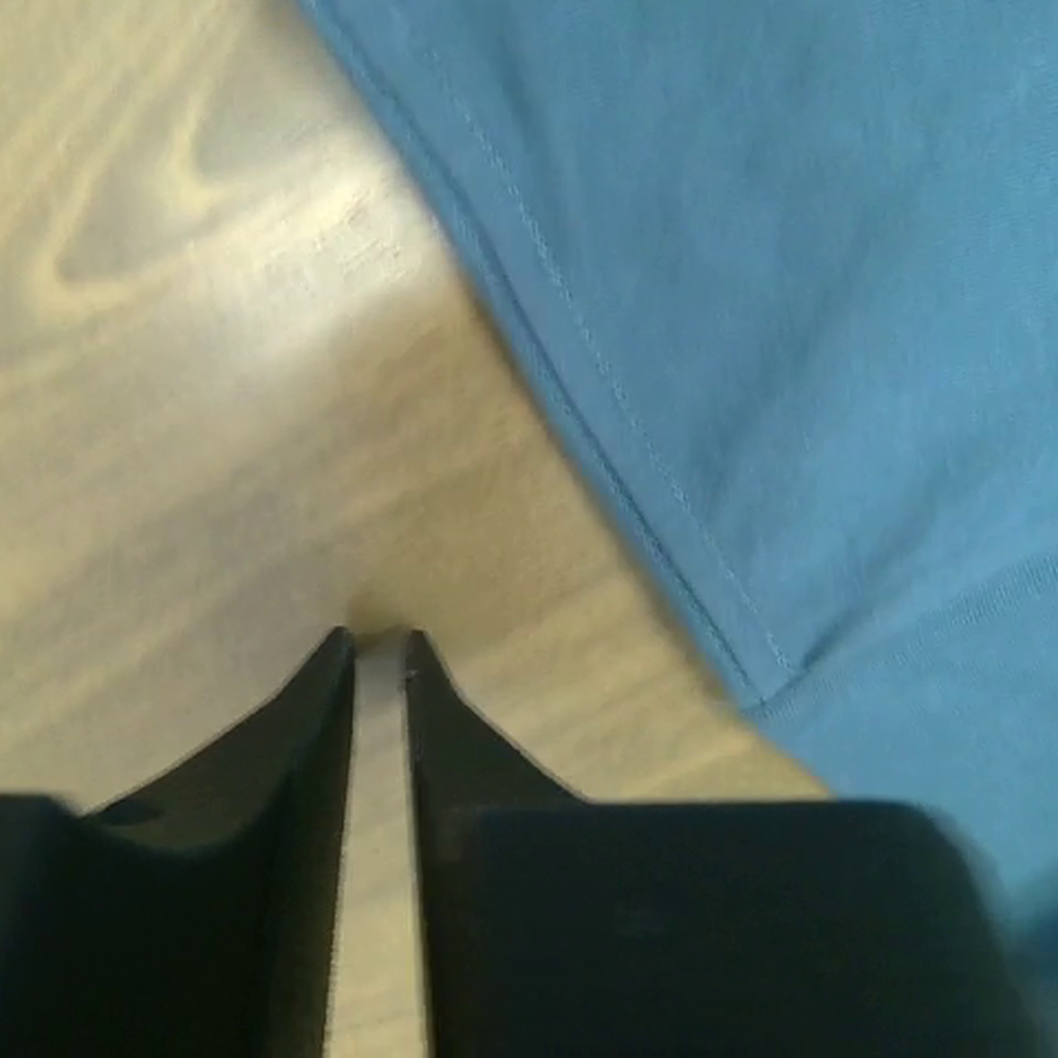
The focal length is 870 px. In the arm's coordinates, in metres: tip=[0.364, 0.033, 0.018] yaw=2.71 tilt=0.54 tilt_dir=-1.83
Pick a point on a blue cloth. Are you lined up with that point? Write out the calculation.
Blue cloth: pixel (785, 243)
Going straight down, the gripper lands at: (381, 625)
Offset right in the image ~ 0.060 m
Offset up in the image ~ 0.064 m
Image right, in the arm's axes = (cos(yaw), sin(yaw)) = (cos(2.71), sin(2.71)) = (-0.908, 0.418)
Image up, in the arm's axes = (-sin(yaw), cos(yaw)) = (-0.418, -0.908)
Move = offset right * image right + offset up * image up = 0.060 * (-0.908, 0.418) + 0.064 * (-0.418, -0.908) = (-0.081, -0.033) m
New position = tip + move = (0.364, 0.033) + (-0.081, -0.033) = (0.283, 0.000) m
Distance to move = sqrt((-0.081)**2 + (-0.033)**2) = 0.087 m
Lined up (within 0.02 m)? 0.087 >= 0.02, so no
